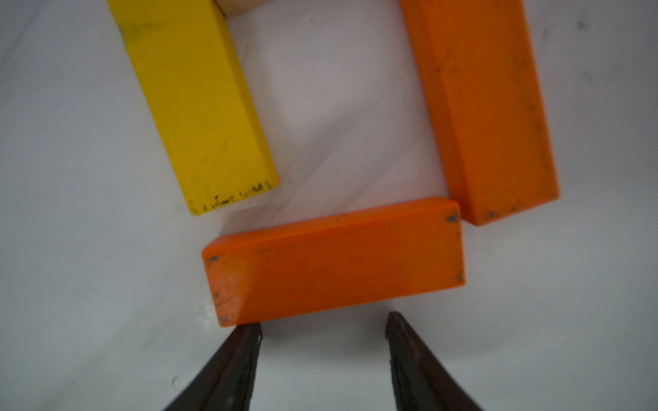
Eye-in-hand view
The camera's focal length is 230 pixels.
Figure out the three-component gripper-frame offset to the orange block at [380, 253].
A) left 2 cm, down 3 cm and forward 0 cm B) right 2 cm, down 3 cm and forward 0 cm C) left 2 cm, up 3 cm and forward 0 cm D) right 2 cm, up 3 cm and forward 0 cm
D
The yellow block at [177, 37] sideways from the fingers: how far?
A) right 5 cm B) left 5 cm
B
Does the robot need to move its hand up or down, as its camera sees things, to point at the yellow block at [177, 37]?
A) up B) down
A
What depth does the camera see the yellow block at [177, 37] at?
A) 13 cm B) 7 cm C) 22 cm
B
